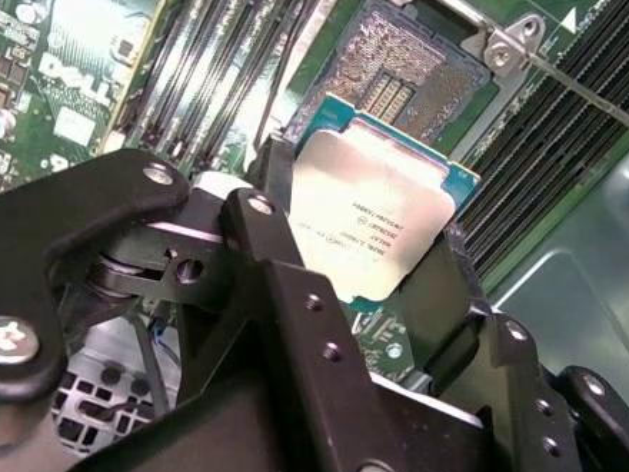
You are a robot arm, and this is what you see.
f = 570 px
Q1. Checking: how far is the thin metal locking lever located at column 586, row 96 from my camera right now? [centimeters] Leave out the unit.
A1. 20.2

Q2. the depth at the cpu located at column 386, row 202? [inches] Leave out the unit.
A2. 5.7

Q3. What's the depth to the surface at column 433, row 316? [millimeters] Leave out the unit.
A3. 138

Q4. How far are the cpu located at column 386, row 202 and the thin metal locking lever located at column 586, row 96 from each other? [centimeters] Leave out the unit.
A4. 10.7

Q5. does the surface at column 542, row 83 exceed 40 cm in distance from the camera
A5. No.

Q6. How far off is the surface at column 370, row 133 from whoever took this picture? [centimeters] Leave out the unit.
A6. 14.2

